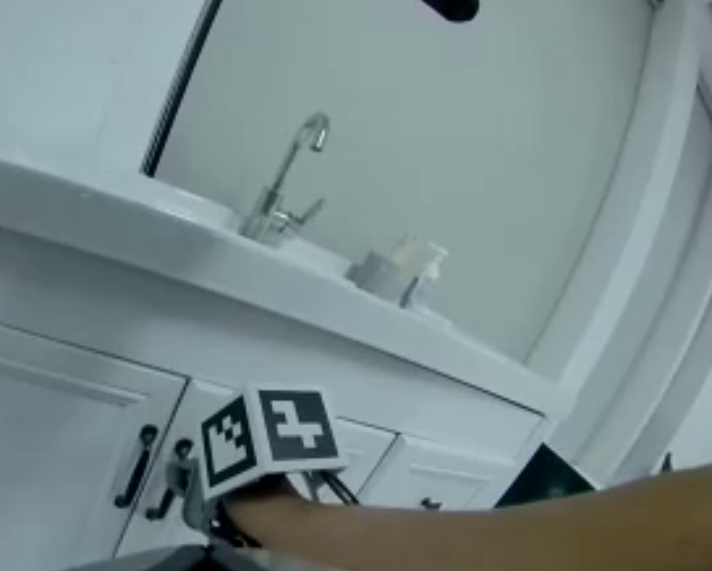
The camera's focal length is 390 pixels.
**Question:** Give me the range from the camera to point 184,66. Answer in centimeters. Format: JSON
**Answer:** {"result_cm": 80.4}

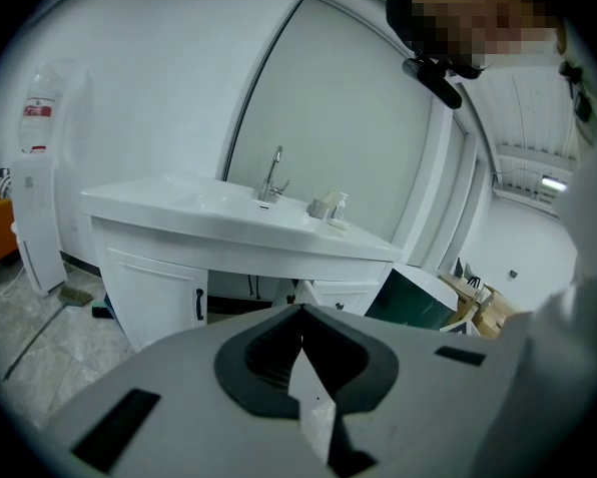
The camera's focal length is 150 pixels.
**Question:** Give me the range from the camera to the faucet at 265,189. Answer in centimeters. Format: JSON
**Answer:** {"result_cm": 69.3}

